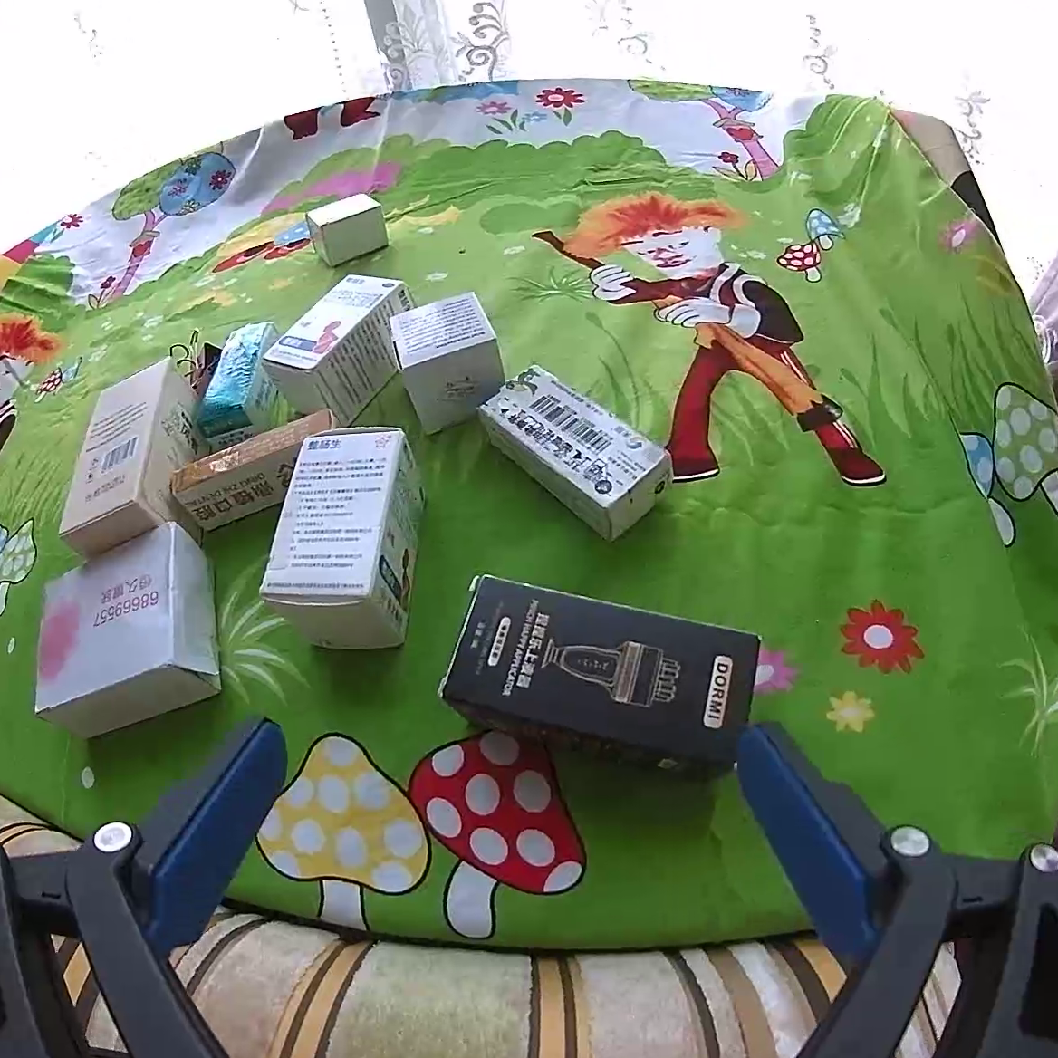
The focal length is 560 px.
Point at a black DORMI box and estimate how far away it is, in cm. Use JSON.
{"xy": [583, 673], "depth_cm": 14.4}
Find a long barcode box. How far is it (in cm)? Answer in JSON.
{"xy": [608, 472], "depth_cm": 18.8}
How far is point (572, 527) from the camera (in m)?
0.210
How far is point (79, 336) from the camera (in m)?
0.376
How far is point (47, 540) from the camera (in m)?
0.251
